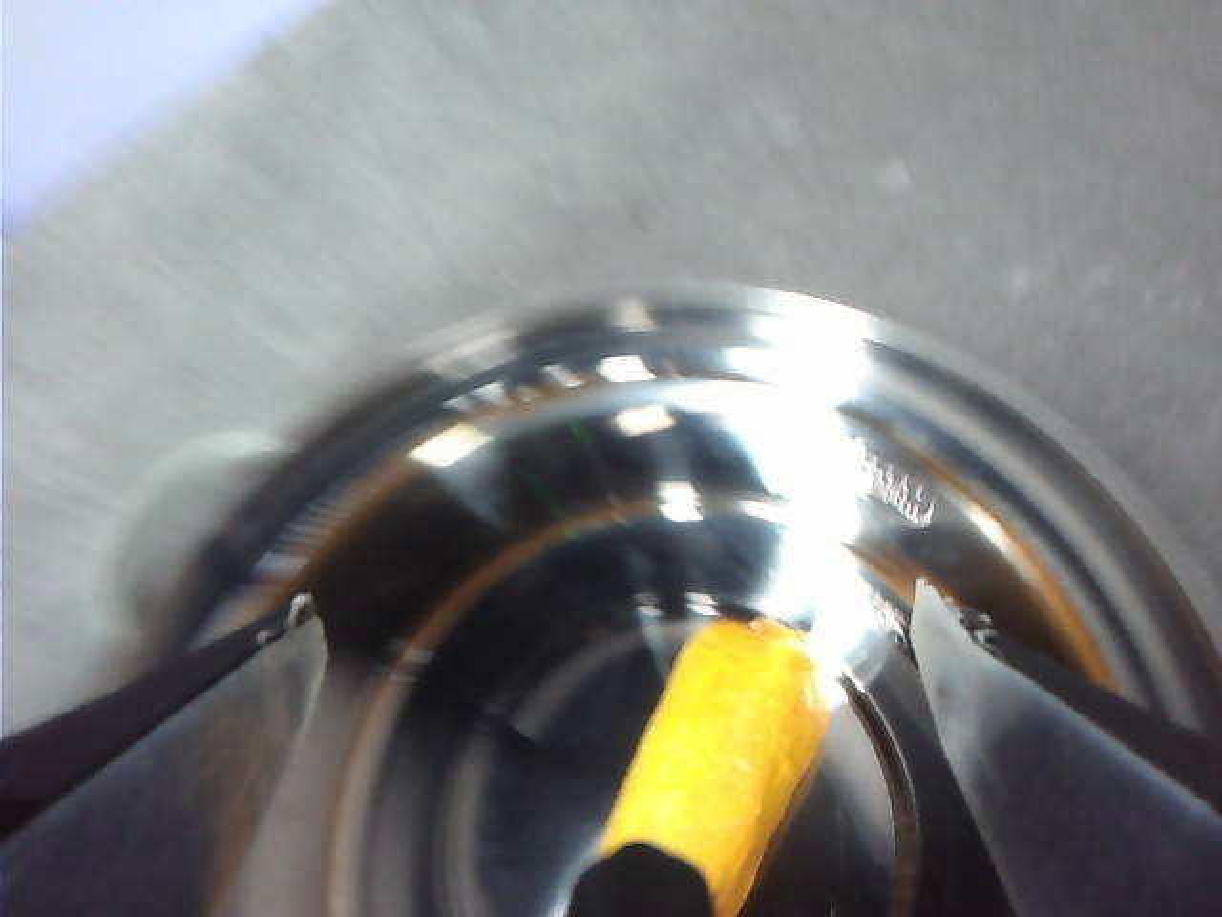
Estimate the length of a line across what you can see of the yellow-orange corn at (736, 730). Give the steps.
Physical size ≈ 6.2 cm
Endpoints: (680, 860), (782, 627)
Size in the image = √((782 - 680)² + (860 - 627)²) = 254 px
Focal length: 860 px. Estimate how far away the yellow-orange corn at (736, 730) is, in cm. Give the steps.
Distance = focal length · physical size / size in the image = 860 · 6.2 / 254 = 21.0 cm
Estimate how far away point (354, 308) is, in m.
0.429
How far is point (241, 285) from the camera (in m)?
0.455
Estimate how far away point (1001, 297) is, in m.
0.353
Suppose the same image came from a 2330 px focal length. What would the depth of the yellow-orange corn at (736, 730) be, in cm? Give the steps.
Distance = focal length · physical size / size in the image = 2330 · 6.2 / 254 = 56.9 cm
